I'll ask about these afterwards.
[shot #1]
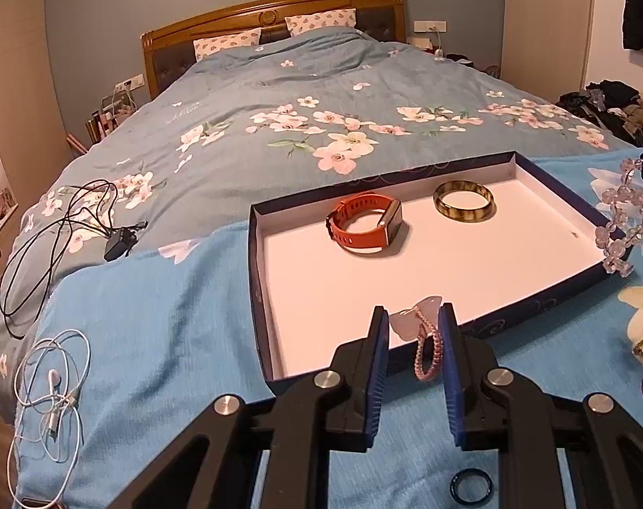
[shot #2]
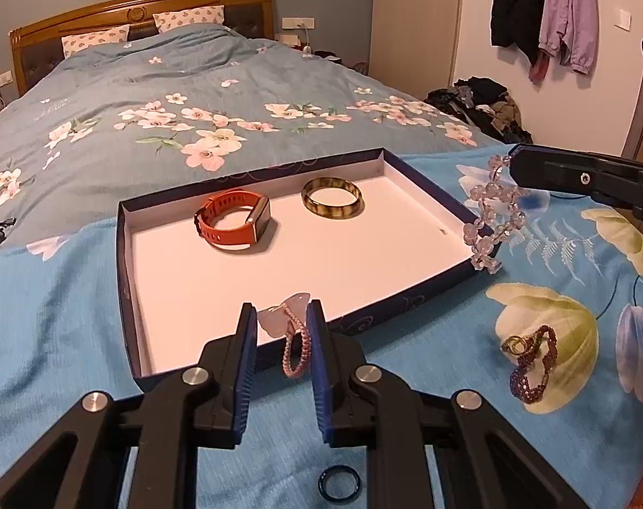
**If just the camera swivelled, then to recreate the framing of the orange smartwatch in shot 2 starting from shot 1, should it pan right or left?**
Right.

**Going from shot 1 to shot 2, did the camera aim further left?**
No.

